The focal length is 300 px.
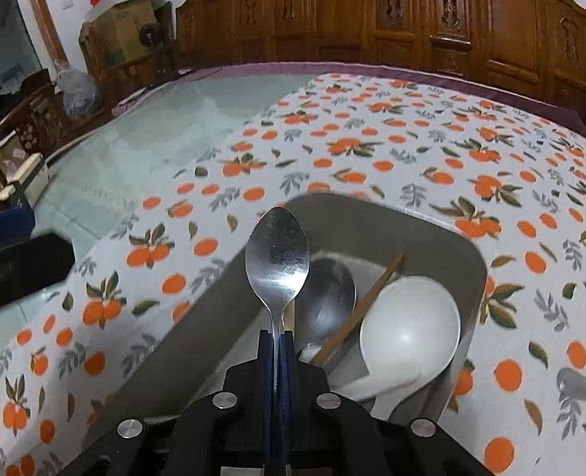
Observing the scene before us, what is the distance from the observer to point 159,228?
0.908 ft

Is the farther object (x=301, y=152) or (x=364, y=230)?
(x=301, y=152)

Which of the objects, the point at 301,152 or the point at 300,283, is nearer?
the point at 300,283

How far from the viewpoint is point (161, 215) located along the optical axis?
29.2 centimetres

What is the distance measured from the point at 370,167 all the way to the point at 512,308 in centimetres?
19.0

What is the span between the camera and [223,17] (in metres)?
1.278

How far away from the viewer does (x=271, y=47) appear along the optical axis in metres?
1.247

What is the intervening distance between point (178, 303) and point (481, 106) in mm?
525

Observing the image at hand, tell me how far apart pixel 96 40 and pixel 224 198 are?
1874mm

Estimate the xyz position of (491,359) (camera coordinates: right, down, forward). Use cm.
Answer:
(12.2, 6.9, 14.3)

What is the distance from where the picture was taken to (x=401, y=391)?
0.130m

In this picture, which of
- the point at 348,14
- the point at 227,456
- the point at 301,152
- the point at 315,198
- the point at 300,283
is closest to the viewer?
the point at 227,456

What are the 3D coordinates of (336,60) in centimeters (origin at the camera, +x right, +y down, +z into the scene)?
(19.3, -76.1, 112.5)

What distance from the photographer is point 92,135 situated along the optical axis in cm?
62.8

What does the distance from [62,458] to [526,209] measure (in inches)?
17.24

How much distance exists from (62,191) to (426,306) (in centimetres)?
57.3

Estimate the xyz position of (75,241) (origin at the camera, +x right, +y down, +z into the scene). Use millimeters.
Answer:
(-266, -2, 304)

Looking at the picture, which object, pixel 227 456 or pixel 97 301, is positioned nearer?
pixel 227 456

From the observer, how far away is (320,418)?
0.071 m

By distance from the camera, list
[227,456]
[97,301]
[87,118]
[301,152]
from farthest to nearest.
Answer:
[87,118] > [301,152] > [97,301] > [227,456]

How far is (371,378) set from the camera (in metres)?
0.138

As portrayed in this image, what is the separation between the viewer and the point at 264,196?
0.284 meters

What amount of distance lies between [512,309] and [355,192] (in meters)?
0.167
